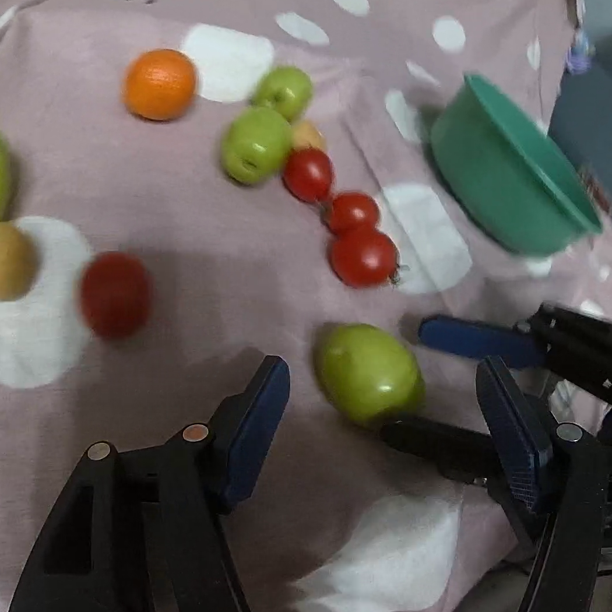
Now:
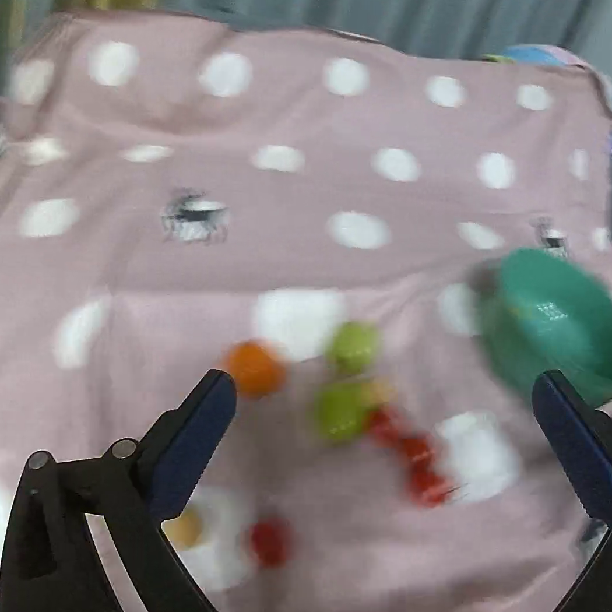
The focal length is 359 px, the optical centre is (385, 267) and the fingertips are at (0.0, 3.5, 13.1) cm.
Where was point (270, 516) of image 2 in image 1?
[143, 263]
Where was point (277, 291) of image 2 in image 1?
[206, 26]
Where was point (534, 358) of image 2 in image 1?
[485, 164]
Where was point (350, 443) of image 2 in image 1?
[267, 190]
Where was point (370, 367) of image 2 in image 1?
[302, 118]
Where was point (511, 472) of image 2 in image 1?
[465, 262]
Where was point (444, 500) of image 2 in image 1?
[385, 276]
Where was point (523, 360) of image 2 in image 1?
[471, 166]
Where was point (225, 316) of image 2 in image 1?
[142, 41]
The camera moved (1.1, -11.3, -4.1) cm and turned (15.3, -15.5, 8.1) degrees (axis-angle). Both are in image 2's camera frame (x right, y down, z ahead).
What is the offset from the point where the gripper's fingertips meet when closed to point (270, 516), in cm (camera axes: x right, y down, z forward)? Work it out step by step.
In image 1: (143, 263)
Lens distortion: too large to triangulate
Depth by eye ~ 17.9 cm
Right of the camera ~ -7.3 cm
Down from the camera ~ 15.7 cm
From the fingertips = (right, down, depth) - fingertips = (-7.3, 15.7, 17.9) - (0.0, 3.5, 13.1) = (-7.3, 12.2, 4.8) cm
Between the fingers? no
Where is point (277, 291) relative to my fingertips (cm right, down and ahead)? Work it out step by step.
In image 1: (206, 26)
Lens distortion: too large to triangulate
Depth by eye ~ 28.8 cm
Right of the camera ~ -9.0 cm
Down from the camera ~ 2.0 cm
From the fingertips = (right, down, depth) - fingertips = (-9.0, 2.0, 28.8) - (0.0, 3.5, 13.1) = (-9.0, -1.5, 15.7) cm
Between the fingers? no
